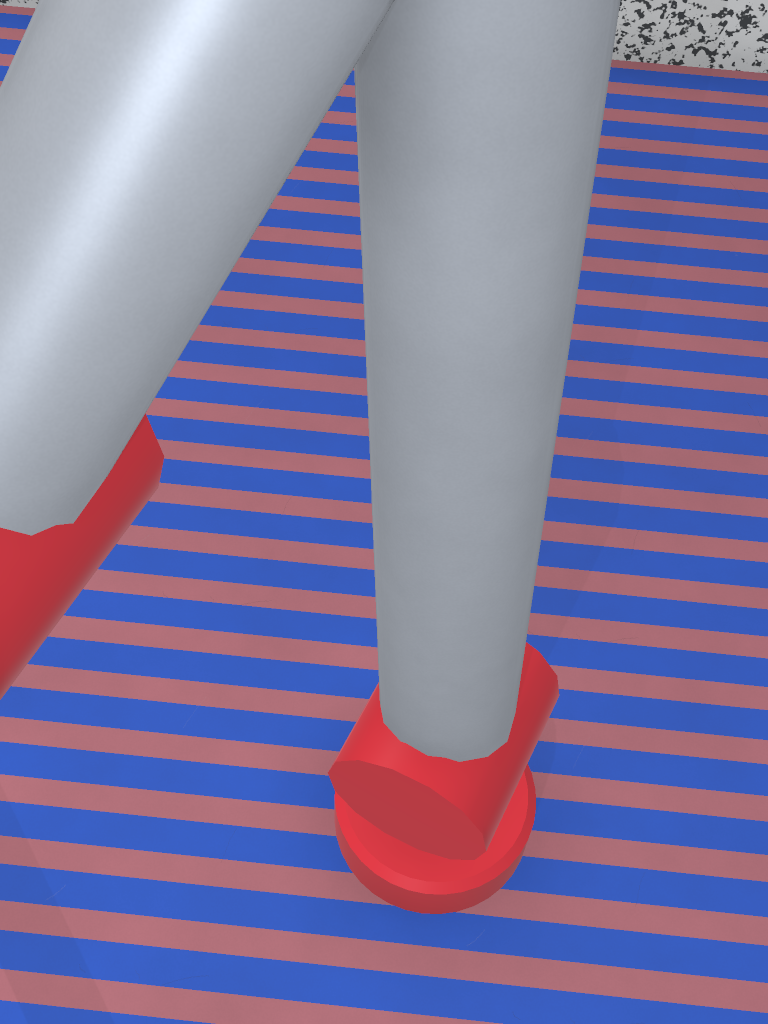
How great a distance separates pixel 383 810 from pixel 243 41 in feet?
1.176

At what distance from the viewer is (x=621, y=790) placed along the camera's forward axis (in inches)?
23.79

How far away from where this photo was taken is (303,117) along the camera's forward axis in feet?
0.726

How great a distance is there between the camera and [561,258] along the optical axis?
283mm

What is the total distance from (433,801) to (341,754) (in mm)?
40

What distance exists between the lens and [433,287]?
11.07 inches

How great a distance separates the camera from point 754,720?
2.055 feet

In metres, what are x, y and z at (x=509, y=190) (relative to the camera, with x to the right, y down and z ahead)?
(0.025, -0.064, 0.258)

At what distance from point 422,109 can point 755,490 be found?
502 millimetres

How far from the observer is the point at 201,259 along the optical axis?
0.232 m

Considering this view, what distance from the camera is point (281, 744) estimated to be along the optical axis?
2.006 feet

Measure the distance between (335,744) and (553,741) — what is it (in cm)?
10.4

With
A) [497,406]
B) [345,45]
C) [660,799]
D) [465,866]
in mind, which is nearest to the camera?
[345,45]

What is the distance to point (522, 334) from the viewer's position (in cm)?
29.4

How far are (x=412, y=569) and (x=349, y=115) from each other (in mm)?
565

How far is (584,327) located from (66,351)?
566 mm

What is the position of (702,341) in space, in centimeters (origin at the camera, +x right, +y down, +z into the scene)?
(18.8, -10.1, 76.3)

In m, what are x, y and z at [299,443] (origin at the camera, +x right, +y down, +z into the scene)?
(-0.046, -0.038, 0.711)

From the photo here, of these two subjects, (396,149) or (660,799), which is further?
(660,799)

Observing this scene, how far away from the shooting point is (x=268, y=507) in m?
0.687

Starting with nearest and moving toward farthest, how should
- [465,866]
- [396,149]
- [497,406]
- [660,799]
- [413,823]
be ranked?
[396,149], [497,406], [413,823], [465,866], [660,799]

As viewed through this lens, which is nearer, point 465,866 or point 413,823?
point 413,823
